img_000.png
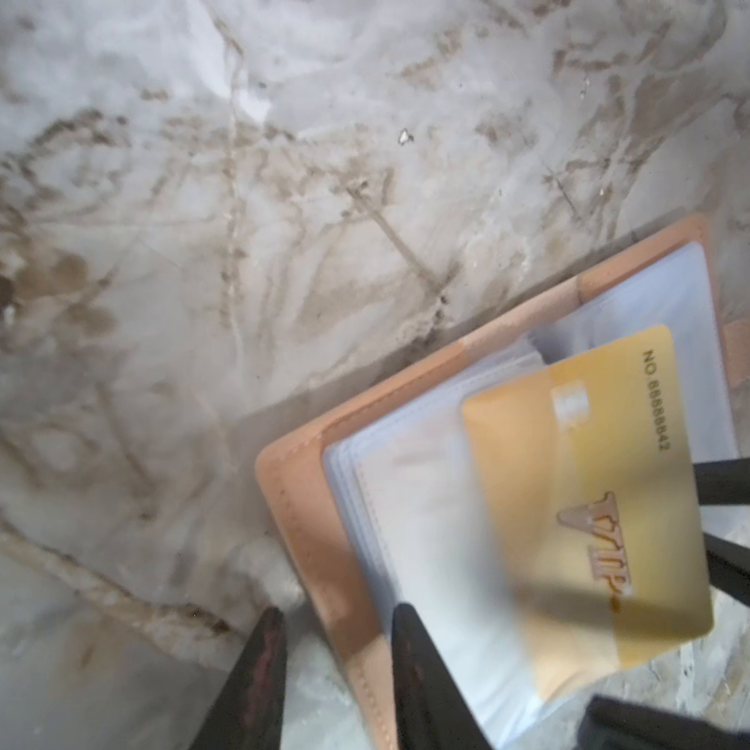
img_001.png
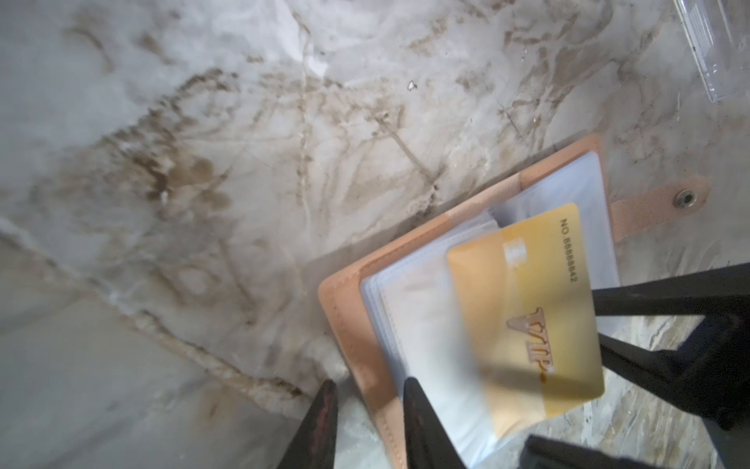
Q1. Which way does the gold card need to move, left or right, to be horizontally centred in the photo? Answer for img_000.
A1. left

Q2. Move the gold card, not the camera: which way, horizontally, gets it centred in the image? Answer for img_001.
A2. left

